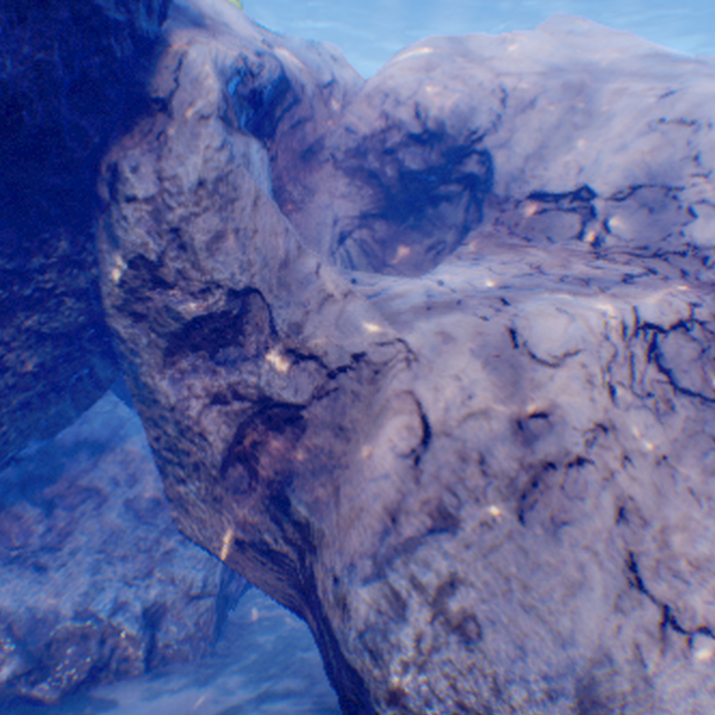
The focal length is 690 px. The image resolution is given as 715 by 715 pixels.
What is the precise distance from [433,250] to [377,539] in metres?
3.37

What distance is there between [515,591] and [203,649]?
3259 millimetres

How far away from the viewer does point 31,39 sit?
3742 mm

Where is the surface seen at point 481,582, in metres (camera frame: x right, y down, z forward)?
(0.66, 1.26, 4.18)

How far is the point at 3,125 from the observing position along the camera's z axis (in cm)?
396

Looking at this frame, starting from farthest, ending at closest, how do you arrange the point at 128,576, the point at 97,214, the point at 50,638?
1. the point at 128,576
2. the point at 50,638
3. the point at 97,214

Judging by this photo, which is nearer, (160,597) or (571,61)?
(160,597)

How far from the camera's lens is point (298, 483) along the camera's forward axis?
4.89m

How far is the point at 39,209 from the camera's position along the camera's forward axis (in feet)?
15.7

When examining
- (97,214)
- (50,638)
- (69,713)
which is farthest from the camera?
(50,638)

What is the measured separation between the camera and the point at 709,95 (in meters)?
5.85

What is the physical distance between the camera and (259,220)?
15.8 feet

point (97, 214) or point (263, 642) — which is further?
point (263, 642)

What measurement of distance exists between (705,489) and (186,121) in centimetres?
412

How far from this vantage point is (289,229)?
4.94 metres

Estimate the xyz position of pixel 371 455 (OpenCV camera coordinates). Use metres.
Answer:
(0.06, 0.62, 4.58)

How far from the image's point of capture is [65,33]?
3962mm

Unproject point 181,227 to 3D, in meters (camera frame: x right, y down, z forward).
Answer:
(-1.26, -0.93, 4.70)

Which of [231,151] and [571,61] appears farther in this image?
[571,61]

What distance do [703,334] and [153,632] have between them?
484 cm

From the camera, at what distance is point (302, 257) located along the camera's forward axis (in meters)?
4.97

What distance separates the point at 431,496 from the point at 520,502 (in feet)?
1.66

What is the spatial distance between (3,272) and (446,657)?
12.9 feet
